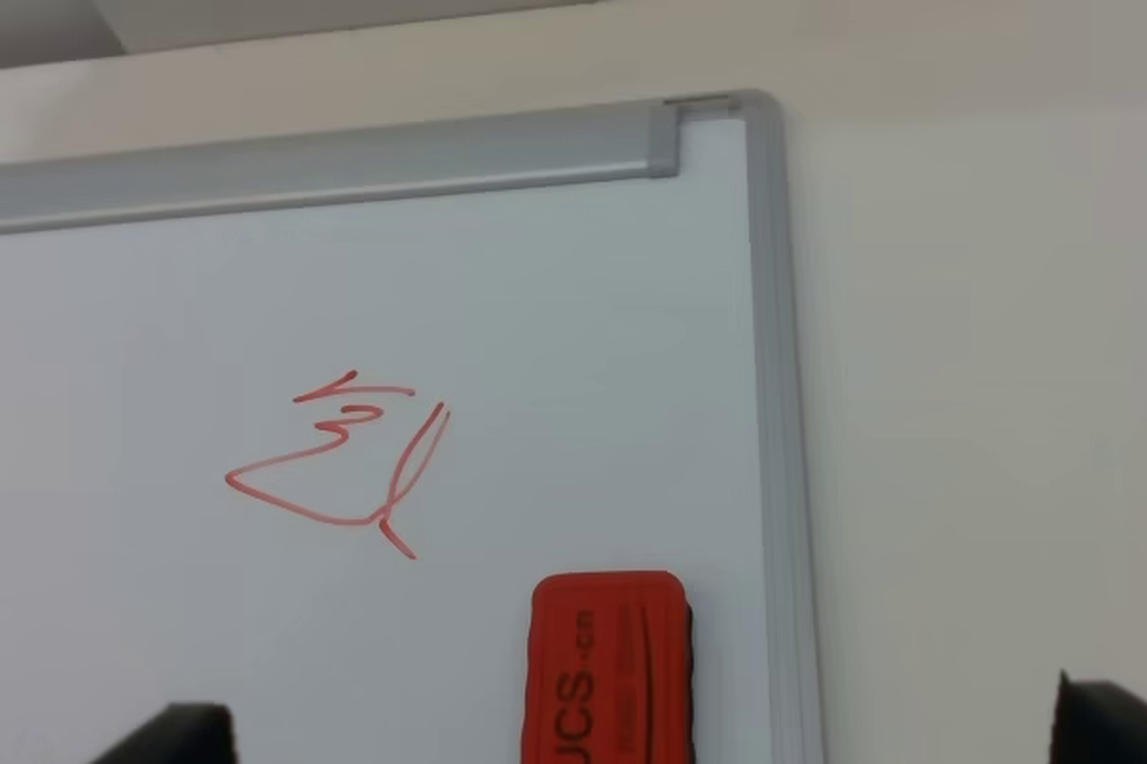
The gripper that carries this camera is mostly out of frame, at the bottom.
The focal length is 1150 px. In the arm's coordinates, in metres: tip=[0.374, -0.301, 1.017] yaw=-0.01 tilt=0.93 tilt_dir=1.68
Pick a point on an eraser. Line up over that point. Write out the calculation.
Eraser: pixel (601, 728)
Going straight down, the gripper lands: below the picture
Error right in the picture ≈ -0.038 m
Error up in the picture ≈ 0.083 m
Picture right, in the arm's axes = (cos(yaw), sin(yaw)) = (cos(-0.01), sin(-0.01)) = (1.000, -0.010)
Picture up, in the arm's axes = (-sin(yaw), cos(yaw)) = (0.010, 1.000)
Move = error right * picture right + error up * picture up = -0.038 * (1.000, -0.010) + 0.083 * (0.010, 1.000) = (-0.037, 0.083) m
New position = tip + move = (0.374, -0.301) + (-0.037, 0.083) = (0.337, -0.218) m
Distance to move = sqrt((-0.037)^2 + 0.083^2) = 0.091 m
Lined up before the move (within 0.02 m)? 0.091 >= 0.02, so no
